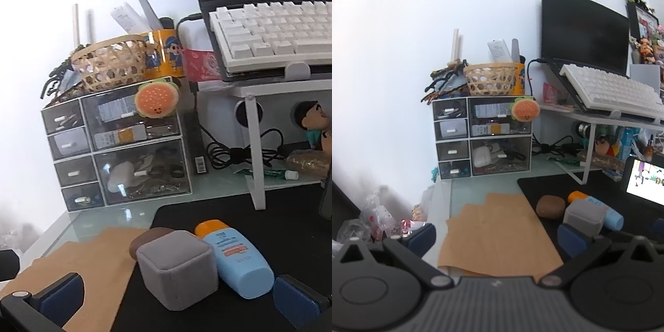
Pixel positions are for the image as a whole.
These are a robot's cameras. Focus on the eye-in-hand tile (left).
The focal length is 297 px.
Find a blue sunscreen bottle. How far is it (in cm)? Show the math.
Position in the image: (234, 255)
Edges: (219, 277), (256, 249)
Span in pixels = √((256 − 219)² + (277 − 249)²) = 46 px
True span ≈ 3.9 cm
Depth = focal length × true span / span in pixels = 297 × 3.9 / 46 = 25.2 cm
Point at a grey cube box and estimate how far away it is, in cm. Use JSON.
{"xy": [176, 269], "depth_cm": 20.6}
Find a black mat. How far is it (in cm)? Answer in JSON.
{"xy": [324, 255], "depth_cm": 24.4}
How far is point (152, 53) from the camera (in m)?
0.440
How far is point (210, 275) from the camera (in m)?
0.223
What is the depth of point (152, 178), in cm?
46.4
